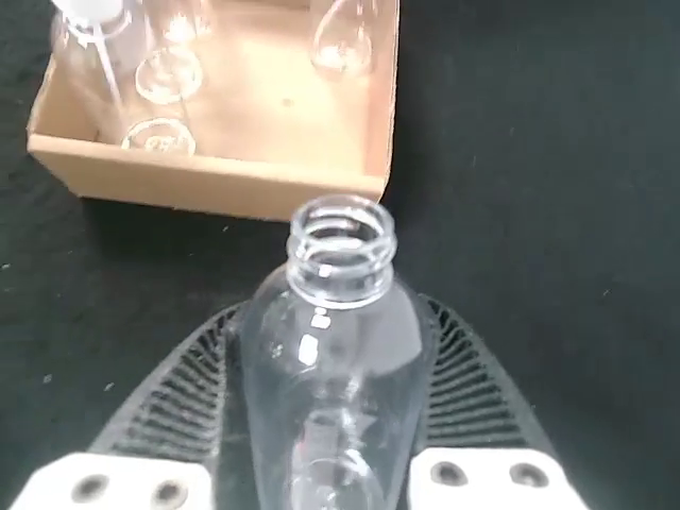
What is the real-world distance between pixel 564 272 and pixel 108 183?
0.234 m

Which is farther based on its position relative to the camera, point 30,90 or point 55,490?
point 30,90

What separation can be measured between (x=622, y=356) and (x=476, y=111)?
0.154 metres

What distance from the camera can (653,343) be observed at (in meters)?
0.245

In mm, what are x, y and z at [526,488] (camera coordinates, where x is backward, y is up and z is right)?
(-75, -37, 30)

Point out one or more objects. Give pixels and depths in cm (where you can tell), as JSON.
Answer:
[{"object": "clear bottle", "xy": [328, 350]}, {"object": "box wall", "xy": [214, 183], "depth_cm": 22.2}]

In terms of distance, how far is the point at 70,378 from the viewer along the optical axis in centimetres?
22.5

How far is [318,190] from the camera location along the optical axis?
0.721 feet

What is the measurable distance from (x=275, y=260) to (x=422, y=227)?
8.0 cm

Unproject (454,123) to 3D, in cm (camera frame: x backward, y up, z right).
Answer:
(-28.2, 7.3, 7.0)

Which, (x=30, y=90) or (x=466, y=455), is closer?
(x=466, y=455)

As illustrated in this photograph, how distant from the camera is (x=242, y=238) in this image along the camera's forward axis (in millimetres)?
251

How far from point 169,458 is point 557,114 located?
0.938 ft

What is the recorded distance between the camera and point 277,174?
0.212 metres

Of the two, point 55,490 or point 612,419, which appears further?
point 612,419

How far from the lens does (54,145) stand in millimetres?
208

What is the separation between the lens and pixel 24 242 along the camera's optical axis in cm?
24.4

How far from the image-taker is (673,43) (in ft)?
1.024
